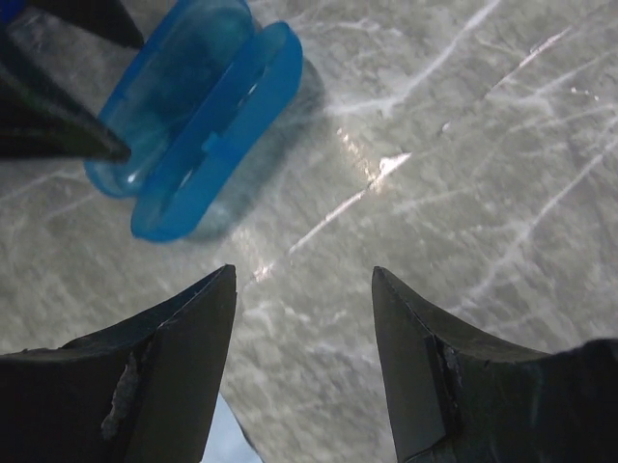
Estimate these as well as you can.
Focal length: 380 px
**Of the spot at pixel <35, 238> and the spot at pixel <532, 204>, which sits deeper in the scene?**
The spot at pixel <35, 238> is the farther one.

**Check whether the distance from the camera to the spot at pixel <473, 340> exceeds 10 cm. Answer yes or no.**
No.

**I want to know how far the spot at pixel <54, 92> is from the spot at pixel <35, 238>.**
Approximately 18.9 cm.

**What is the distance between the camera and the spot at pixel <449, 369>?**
Roughly 6.2 cm.

